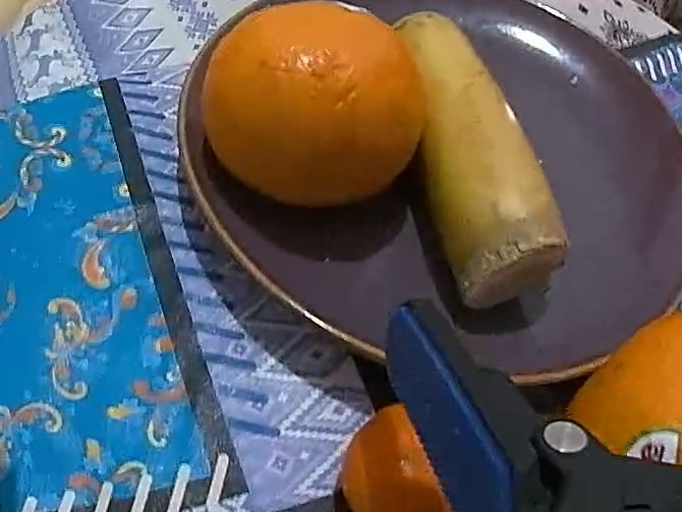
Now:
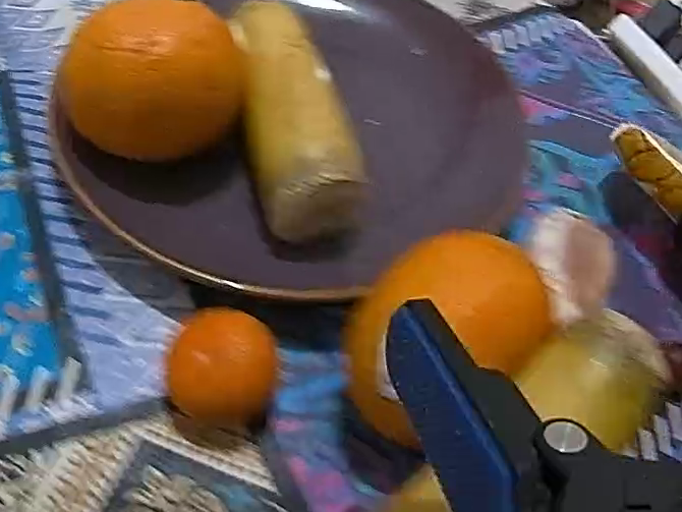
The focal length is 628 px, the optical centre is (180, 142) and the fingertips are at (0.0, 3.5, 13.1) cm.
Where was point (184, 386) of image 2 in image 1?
[361, 486]
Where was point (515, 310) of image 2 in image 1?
out of view
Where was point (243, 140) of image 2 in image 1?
[422, 186]
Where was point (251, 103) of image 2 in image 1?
[432, 142]
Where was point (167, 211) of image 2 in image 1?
[333, 269]
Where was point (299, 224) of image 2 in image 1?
[494, 292]
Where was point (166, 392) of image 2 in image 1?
[336, 493]
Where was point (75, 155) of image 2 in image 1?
[219, 194]
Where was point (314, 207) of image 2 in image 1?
[515, 273]
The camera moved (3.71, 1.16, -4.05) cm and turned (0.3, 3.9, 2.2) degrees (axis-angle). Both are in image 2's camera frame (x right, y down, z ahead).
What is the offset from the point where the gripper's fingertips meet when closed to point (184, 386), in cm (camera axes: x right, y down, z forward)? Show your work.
Match in image 1: (361, 486)
Lens distortion: too large to triangulate
Depth ≈ 16.0 cm
Right of the camera ≈ 0.1 cm
Down from the camera ≈ 6.6 cm
Offset = (right, down, depth) - fingertips = (0.1, 6.6, 16.0) - (0.0, 3.5, 13.1) = (0.1, 3.1, 2.9) cm
Would the fingertips close on that exact spot? no
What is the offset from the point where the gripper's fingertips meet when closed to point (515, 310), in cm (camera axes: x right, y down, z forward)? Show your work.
Match in image 1: out of view, so can't triangulate
Depth ≈ 13.4 cm
Right of the camera ≈ 8.2 cm
Down from the camera ≈ 4.1 cm
Offset = (right, down, depth) - fingertips = (8.2, 4.1, 13.4) - (0.0, 3.5, 13.1) = (8.2, 0.6, 0.3) cm
Would the fingertips close on that exact spot? no
